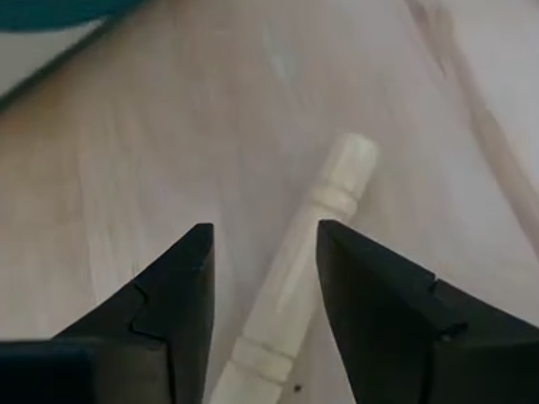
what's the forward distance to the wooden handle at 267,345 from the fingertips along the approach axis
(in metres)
0.009
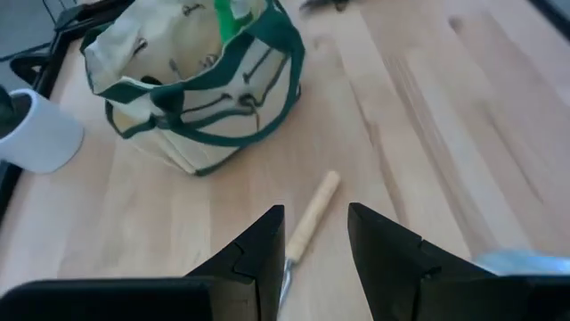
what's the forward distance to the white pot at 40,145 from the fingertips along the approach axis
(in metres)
0.259
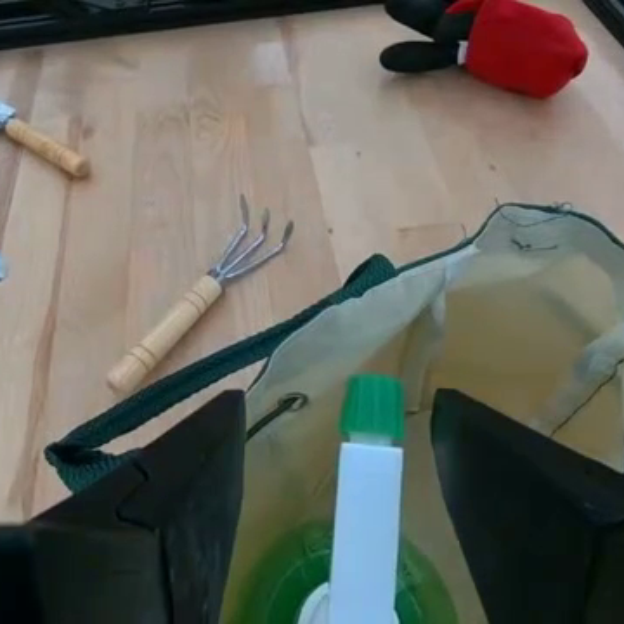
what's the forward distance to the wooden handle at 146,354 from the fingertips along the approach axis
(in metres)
0.200
